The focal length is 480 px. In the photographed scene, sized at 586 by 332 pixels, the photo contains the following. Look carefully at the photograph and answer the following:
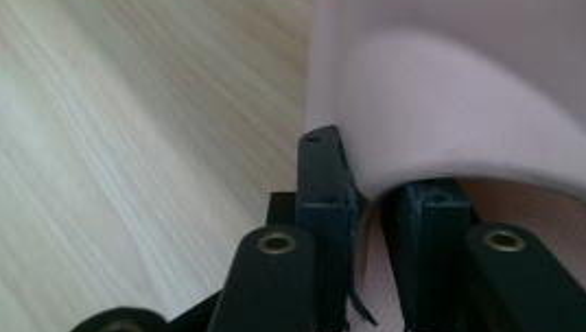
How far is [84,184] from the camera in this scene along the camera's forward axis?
18.8cm

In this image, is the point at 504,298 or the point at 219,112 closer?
the point at 504,298

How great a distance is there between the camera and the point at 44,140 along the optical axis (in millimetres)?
192

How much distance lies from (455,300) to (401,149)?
0.086 ft

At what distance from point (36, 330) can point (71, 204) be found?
0.150 ft

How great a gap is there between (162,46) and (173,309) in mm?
103

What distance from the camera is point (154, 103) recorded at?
0.630ft

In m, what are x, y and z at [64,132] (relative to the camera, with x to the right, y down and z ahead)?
(-0.090, -0.014, 0.192)

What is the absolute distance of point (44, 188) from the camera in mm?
189

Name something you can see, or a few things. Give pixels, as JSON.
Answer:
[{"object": "pink slipper", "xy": [512, 75]}]

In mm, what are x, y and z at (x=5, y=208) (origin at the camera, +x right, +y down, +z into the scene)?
(-109, 16, 188)

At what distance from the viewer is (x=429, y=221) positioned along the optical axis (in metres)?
0.07

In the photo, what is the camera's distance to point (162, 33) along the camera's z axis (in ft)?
0.65

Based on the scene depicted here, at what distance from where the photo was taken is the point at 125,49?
7.75 inches

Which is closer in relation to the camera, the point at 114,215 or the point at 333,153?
the point at 333,153

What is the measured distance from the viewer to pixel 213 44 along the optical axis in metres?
0.20

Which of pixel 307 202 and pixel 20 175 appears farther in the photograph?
pixel 20 175

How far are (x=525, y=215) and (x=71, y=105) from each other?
0.566 feet
